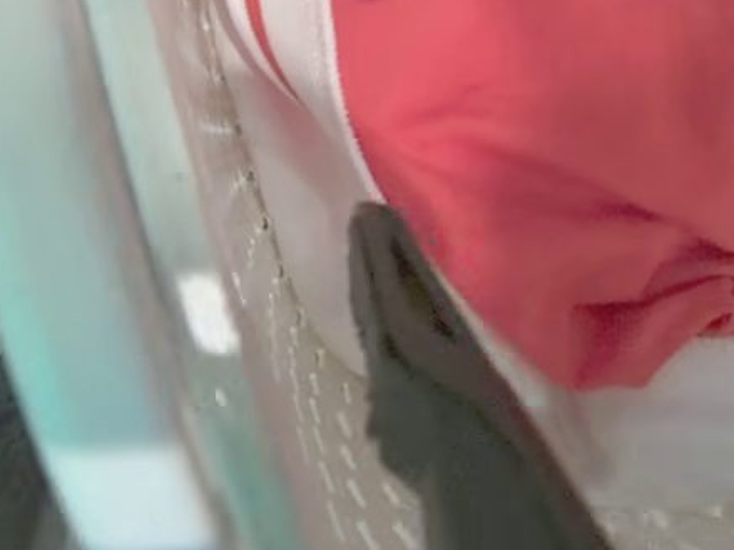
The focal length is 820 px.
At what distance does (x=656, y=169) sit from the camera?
0.590 ft

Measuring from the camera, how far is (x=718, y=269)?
0.619 ft

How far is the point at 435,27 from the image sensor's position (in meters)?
0.162

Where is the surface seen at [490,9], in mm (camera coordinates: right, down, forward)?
(25, -54, 165)

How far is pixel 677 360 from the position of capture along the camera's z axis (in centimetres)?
19.1

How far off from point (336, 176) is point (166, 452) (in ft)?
0.365

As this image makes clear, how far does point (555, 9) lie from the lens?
0.548 ft

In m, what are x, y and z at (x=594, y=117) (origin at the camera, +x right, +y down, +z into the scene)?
(0.047, -0.033, 0.174)

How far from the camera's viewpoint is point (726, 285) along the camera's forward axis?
0.187m

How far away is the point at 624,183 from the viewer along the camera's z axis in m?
0.179

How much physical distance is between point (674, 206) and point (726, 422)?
4.7 cm

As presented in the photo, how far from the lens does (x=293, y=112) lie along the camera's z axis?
16.0 cm

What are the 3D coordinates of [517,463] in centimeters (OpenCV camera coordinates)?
(1.3, 1.6, 7.7)

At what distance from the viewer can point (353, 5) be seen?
0.158 m
